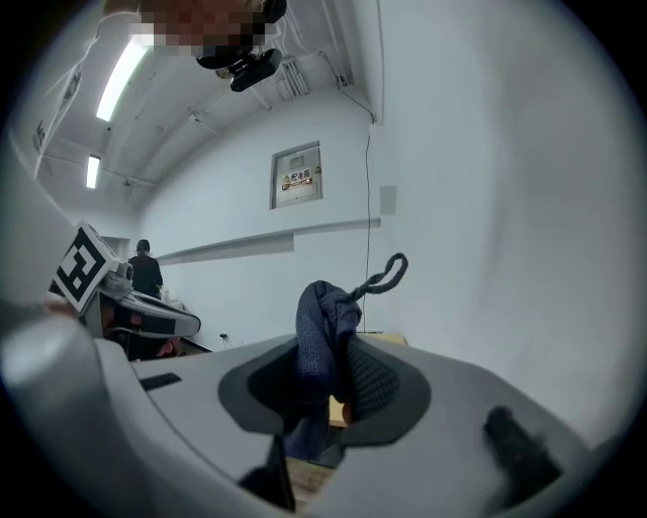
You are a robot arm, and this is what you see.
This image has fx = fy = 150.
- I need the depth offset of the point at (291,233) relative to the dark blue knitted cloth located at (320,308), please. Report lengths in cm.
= 118.4
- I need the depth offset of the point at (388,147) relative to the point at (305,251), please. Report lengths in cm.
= -35.3
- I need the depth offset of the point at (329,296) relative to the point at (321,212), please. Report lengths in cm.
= -97.6
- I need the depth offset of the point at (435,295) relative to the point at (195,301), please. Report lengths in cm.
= -131.5
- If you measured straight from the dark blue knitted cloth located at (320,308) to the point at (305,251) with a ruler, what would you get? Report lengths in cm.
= 108.2
